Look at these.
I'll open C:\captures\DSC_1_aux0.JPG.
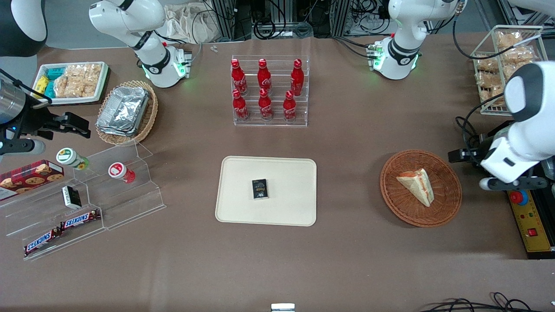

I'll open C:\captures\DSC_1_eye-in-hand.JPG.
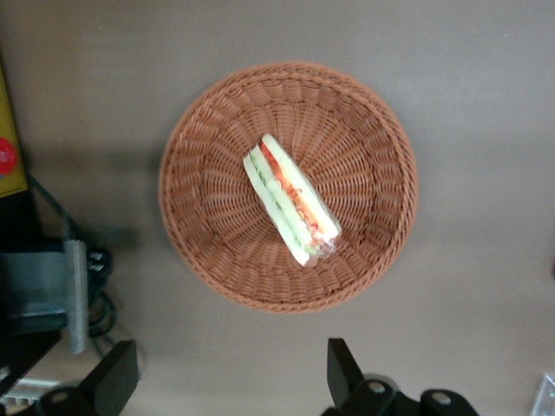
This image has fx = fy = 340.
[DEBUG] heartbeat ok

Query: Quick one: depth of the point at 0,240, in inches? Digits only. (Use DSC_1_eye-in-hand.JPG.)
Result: 15.5
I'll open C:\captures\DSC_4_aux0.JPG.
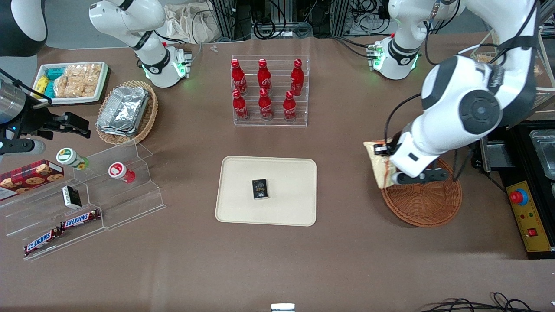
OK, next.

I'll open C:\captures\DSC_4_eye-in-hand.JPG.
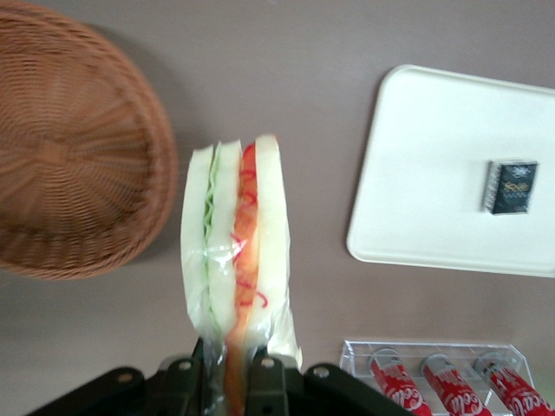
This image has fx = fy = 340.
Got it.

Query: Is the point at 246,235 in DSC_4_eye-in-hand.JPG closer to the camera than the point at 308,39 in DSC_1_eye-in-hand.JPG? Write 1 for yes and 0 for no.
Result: 1
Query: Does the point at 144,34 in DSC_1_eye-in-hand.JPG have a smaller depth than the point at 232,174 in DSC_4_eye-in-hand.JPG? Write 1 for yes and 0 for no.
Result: 0
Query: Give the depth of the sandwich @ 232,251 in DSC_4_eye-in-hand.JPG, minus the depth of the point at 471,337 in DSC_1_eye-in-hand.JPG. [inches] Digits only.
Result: -14.2
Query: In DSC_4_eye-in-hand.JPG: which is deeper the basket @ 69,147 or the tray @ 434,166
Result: tray
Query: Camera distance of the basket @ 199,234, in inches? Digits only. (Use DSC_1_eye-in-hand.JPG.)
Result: 16.8
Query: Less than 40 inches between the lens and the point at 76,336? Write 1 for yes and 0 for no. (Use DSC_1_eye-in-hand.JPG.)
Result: 1
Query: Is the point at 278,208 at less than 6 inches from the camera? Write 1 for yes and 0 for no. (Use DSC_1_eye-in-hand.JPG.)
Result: 0
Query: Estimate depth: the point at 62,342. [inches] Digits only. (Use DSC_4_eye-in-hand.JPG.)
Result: 19.7
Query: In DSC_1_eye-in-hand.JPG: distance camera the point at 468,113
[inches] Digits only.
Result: 15.8
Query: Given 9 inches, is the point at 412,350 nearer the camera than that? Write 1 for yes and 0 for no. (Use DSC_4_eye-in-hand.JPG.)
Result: 0
